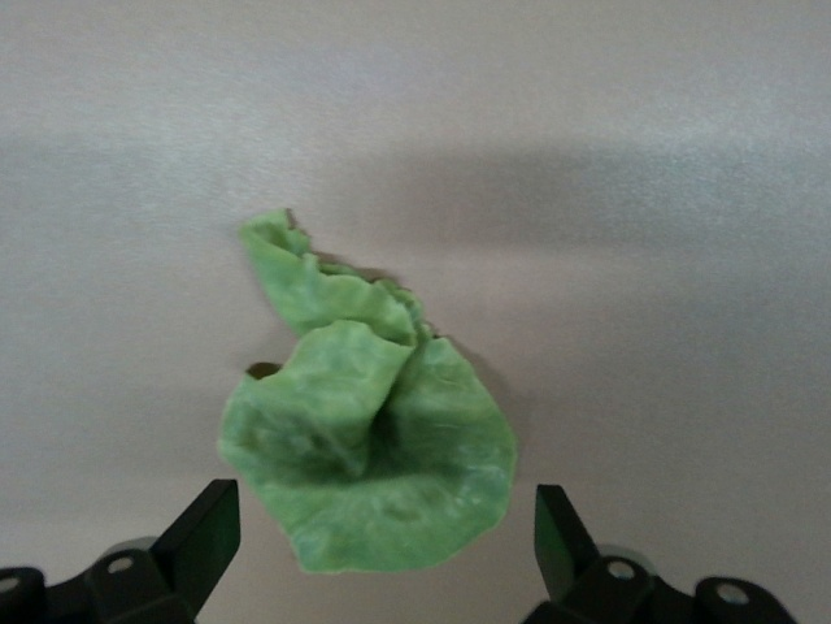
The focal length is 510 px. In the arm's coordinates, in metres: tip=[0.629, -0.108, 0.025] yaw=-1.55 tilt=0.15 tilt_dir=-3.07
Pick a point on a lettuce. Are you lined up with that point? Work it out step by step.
Lettuce: pixel (377, 447)
Spot straight below the gripper: (391, 466)
Offset right in the picture ≈ -0.005 m
Offset up in the picture ≈ 0.007 m
Picture right, in the arm's axes = (cos(yaw), sin(yaw)) = (cos(-1.55), sin(-1.55)) = (0.021, -1.000)
Picture up, in the arm's axes = (-sin(yaw), cos(yaw)) = (1.000, 0.021)
Move = offset right × picture right + offset up × picture up = -0.005 × (0.021, -1.000) + 0.007 × (1.000, 0.021) = (0.007, 0.005) m
Target = tip + move = (0.629, -0.108) + (0.007, 0.005) = (0.636, -0.103) m
Distance to move = √(0.007² + 0.005²) = 0.009 m
Lined up (within 0.02 m)? 0.009 < 0.02, so yes
